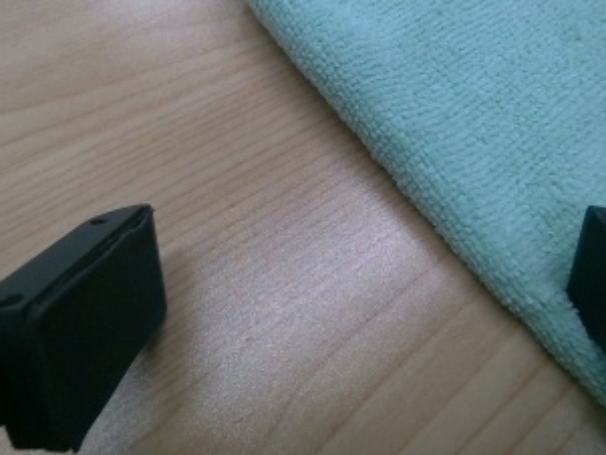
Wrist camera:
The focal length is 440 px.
the folded mint-green terry cloth seen at (554,119) depth from viewpoint: 98 millimeters
the point at (272,204) depth (from camera): 108 millimeters
the point at (202,373) / the folded mint-green terry cloth seen at (554,119) distance: 98 millimeters
measured depth of the point at (548,262): 85 millimeters
